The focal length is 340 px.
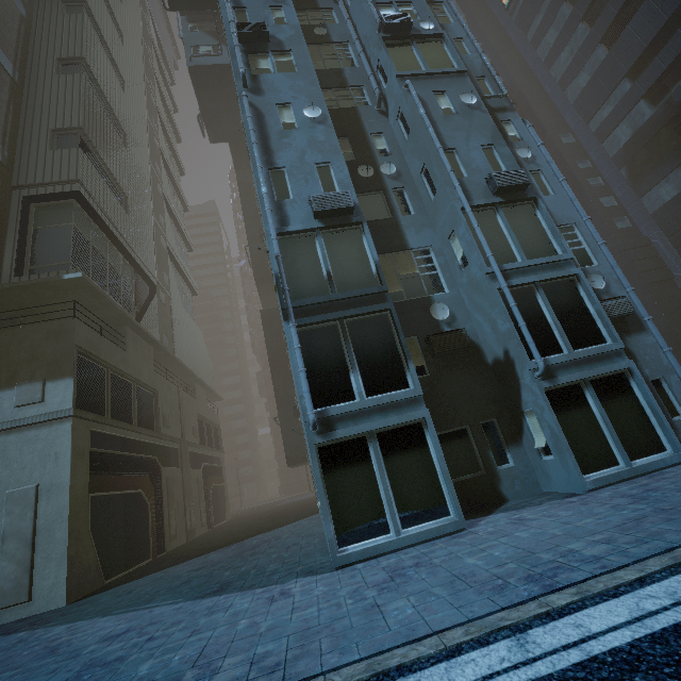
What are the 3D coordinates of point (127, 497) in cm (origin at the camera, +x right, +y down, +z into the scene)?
(-970, 713, 1548)

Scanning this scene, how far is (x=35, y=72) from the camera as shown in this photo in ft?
63.7

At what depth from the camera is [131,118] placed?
26844 mm

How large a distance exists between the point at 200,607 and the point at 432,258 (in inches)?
455

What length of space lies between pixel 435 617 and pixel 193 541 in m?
21.5

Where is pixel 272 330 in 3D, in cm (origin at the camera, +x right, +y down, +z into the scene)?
(-527, -79, 2658)

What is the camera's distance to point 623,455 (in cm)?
838

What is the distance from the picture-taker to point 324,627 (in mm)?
4527

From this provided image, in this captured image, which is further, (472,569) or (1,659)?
(1,659)

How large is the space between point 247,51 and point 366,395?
45.4ft

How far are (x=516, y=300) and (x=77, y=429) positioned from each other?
16.0 m

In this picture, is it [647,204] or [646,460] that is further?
[647,204]

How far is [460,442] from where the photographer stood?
9805mm

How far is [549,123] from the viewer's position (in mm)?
28812

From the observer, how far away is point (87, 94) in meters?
19.8

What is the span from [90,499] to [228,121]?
28272mm

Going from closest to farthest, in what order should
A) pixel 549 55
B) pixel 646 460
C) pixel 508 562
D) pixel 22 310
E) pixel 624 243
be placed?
pixel 508 562 → pixel 646 460 → pixel 22 310 → pixel 624 243 → pixel 549 55

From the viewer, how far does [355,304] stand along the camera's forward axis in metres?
9.33

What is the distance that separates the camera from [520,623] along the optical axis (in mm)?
3582

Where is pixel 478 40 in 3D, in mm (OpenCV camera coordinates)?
(13823, -30047, 34156)

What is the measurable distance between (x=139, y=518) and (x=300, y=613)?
14.8 meters

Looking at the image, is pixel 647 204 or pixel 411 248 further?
pixel 647 204

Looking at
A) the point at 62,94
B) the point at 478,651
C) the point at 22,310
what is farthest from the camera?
the point at 62,94
